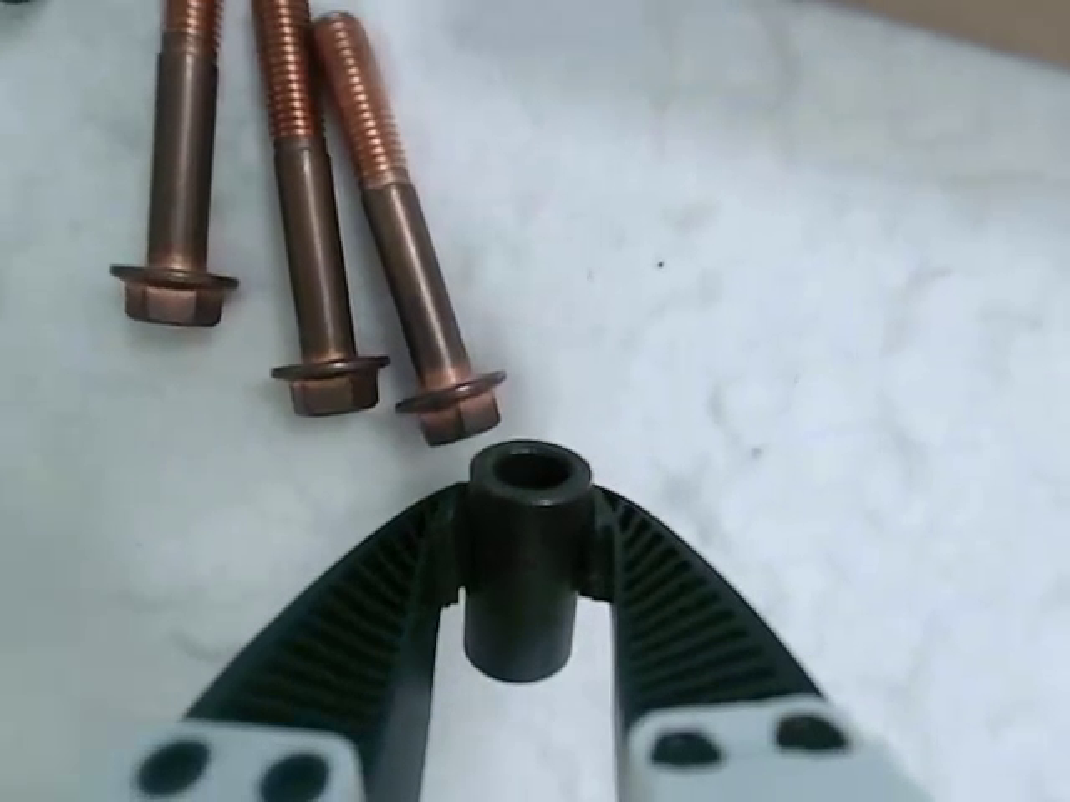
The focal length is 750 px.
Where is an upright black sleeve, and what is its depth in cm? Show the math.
Pixel: (522, 585)
Edges: (532, 441), (532, 682)
Size in pixels = 682 - 441 = 241 px
Real size: about 4.0 cm
Distance from the camera = focal length * real size / size in pixels = 750 * 4.0 / 241 = 12.4 cm
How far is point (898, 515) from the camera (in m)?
0.150
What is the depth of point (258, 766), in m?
0.071
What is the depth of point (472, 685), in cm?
15.8
